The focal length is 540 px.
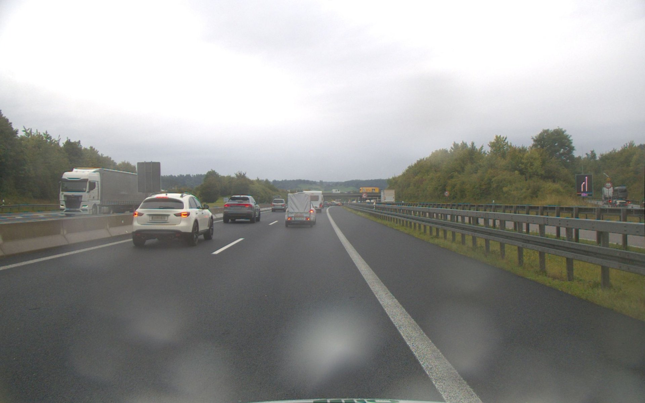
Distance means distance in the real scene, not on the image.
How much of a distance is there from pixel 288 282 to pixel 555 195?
47583 millimetres

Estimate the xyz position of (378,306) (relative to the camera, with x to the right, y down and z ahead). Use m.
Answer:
(0.74, 1.49, 7.89)

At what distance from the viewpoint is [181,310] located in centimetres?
754

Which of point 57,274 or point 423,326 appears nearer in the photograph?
point 423,326

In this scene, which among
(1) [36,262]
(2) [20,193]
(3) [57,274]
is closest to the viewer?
(3) [57,274]

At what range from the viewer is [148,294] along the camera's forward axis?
8.63 metres

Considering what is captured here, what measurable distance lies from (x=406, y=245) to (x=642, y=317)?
36.2 ft

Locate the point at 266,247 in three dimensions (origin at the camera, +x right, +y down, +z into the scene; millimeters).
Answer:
(-1981, 1501, 17498)

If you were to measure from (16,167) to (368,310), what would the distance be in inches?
3015

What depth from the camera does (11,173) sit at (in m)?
68.5

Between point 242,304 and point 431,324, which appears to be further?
point 242,304

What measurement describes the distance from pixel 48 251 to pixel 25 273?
5.02 m

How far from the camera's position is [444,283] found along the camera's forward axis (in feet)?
32.9

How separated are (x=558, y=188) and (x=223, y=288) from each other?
52971 millimetres

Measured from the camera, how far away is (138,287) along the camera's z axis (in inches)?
363

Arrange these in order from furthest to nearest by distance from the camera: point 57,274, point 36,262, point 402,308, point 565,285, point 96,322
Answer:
point 36,262 → point 57,274 → point 565,285 → point 402,308 → point 96,322

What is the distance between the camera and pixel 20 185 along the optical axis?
73994 millimetres

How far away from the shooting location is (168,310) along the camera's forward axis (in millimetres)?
7406

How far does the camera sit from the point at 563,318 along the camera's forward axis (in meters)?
7.15

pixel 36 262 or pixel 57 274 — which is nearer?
pixel 57 274

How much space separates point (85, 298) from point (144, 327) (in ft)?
8.04

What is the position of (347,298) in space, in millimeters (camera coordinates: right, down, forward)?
(317, 1499, 8545)

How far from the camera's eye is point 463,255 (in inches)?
604
